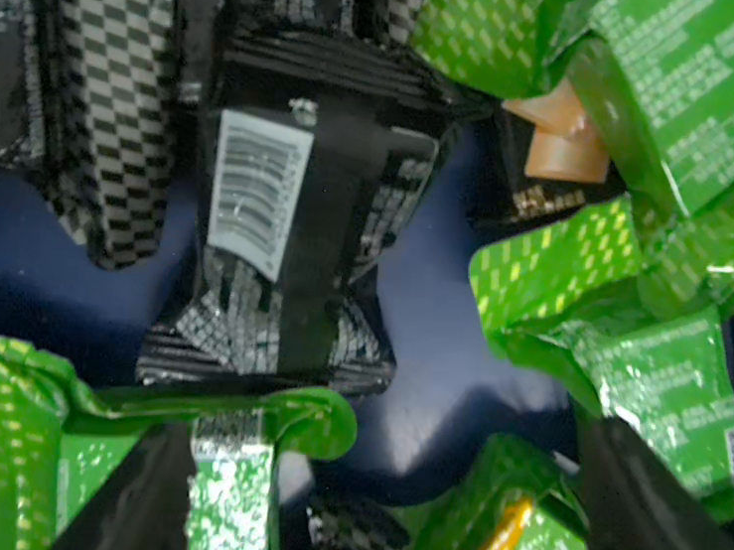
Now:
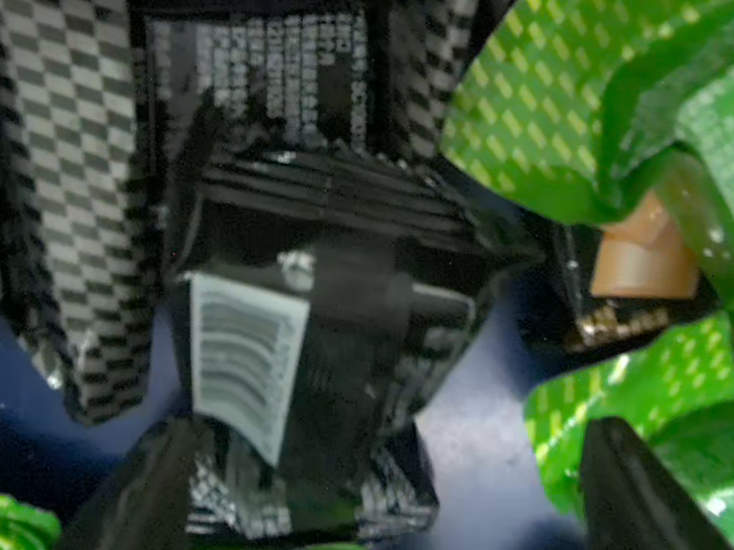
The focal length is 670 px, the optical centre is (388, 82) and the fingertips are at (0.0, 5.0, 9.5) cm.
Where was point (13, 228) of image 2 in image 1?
[57, 96]
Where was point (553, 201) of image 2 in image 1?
[498, 85]
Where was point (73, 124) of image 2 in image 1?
[120, 4]
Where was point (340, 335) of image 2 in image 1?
[333, 162]
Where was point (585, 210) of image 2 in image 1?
[521, 93]
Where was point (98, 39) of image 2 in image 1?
out of view
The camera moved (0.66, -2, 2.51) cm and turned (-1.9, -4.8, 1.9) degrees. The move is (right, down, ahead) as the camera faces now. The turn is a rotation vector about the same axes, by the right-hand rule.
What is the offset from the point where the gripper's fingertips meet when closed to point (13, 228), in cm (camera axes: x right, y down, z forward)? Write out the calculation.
In image 1: (57, 96)
Lens distortion: small
Corrected for the turn = (57, 96) rotated by (1.9, 4.8, -1.9) degrees = (125, 83)
Shift in y = 83 - 228 = -145 px
Pixels from centre = 83 - 82 = 1 px
Depth = (focal length * move down - pixels from centre * move ahead) / shift = (670 * (-2) - 1 * 2.51) / (-145) = (-1340 - 2.51) / (-145) = -1342.51 / (-145) = 9.3 cm
Right of the camera = (x - centre x) * depth / focal length = (13 - 388) * 9.3 / 670 = -5.2 cm
Down from the camera = (y - centre y) * depth / focal length = (228 - 82) * 9.3 / 670 = 2.0 cm
From the fingertips = (right, down, depth) - fingertips = (-5.2, 2.0, 9.3) - (0.0, 5.0, 9.5) = (-5.2, -3.0, -0.2) cm
Between the fingers? no
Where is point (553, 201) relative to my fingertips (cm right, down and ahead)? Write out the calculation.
In image 1: (498, 85)
Lens distortion: small
Corrected for the turn = (498, 85) rotated by (1.9, 4.8, -1.9) degrees = (556, 58)
Shift in y = 58 - 201 = -143 px
Pixels from centre = 58 - 82 = -24 px
Depth = (focal length * move down - pixels from centre * move ahead) / shift = (670 * (-2) - (-24) * 2.51) / (-143) = (-1340 - (-60.24)) / (-143) = -1279.76 / (-143) = 8.9 cm
Right of the camera = (x - centre x) * depth / focal length = (553 - 388) * 8.9 / 670 = 2.2 cm
Down from the camera = (y - centre y) * depth / focal length = (201 - 82) * 8.9 / 670 = 1.6 cm
From the fingertips = (right, down, depth) - fingertips = (2.2, 1.6, 8.9) - (0.0, 5.0, 9.5) = (2.2, -3.4, -0.6) cm
Between the fingers? no
